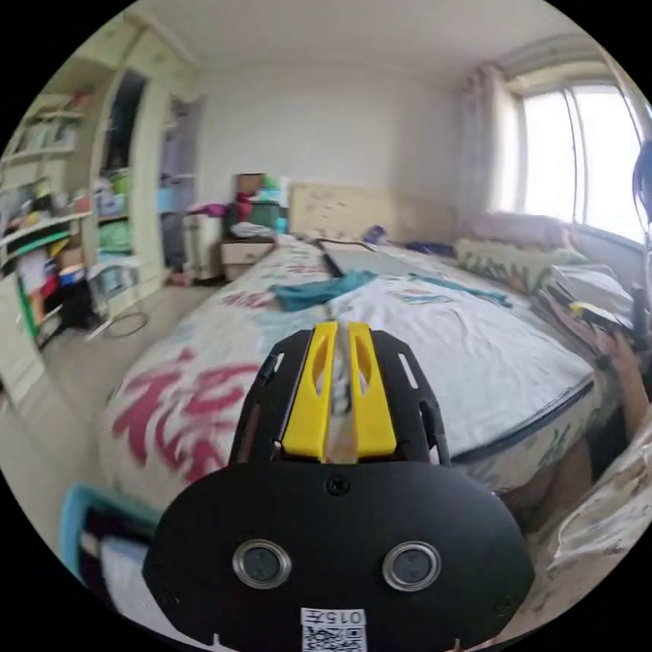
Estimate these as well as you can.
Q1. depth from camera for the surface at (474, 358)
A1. 1.3 feet from the camera.

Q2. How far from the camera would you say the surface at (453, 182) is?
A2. Looks like 8.1 feet.

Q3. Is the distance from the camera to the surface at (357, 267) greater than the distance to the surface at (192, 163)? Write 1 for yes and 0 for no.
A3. 0

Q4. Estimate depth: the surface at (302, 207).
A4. The surface at (302, 207) sits about 8.5 feet away.

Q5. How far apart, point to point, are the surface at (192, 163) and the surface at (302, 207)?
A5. About 6.3 feet.

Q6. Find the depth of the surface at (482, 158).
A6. The surface at (482, 158) sits about 5.6 feet away.

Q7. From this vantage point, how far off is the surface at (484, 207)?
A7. The depth is 6.3 feet.

